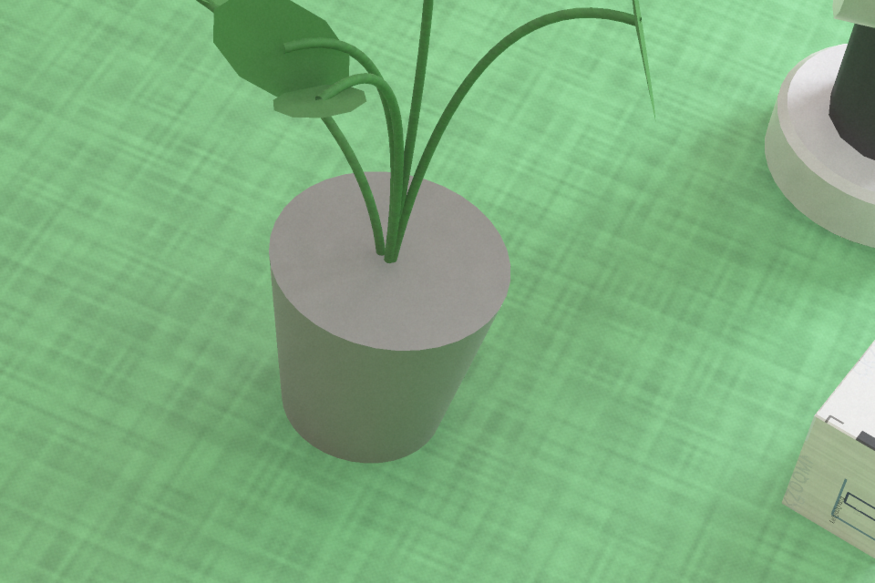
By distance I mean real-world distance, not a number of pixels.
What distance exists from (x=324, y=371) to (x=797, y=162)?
0.296 meters

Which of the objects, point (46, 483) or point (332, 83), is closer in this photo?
point (332, 83)

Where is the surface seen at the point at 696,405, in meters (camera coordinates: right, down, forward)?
(0.116, 0.051, 1.331)

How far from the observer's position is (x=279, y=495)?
126.1 centimetres

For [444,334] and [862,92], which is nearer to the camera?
[444,334]

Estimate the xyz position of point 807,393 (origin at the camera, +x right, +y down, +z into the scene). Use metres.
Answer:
(0.168, 0.046, 1.346)

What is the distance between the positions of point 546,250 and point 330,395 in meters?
0.181

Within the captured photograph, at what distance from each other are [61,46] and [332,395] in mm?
281

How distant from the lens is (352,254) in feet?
4.053

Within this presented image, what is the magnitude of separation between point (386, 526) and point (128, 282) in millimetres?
172

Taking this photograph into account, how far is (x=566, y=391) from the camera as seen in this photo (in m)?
1.325

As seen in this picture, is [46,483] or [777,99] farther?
[777,99]

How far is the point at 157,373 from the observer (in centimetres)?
129.7

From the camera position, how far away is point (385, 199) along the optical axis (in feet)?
4.133

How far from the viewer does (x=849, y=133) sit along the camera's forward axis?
55.37 inches

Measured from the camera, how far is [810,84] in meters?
1.435

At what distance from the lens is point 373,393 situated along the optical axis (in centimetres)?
123.2

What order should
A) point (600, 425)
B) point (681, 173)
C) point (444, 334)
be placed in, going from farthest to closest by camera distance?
point (681, 173), point (600, 425), point (444, 334)

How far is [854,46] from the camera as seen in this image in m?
1.387

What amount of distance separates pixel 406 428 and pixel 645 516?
11.2 centimetres

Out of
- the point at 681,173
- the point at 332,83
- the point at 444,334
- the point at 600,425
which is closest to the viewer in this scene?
the point at 332,83

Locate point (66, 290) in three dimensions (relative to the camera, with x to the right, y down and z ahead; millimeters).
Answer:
(-166, -1, 1322)

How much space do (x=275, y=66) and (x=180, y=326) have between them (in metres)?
0.244
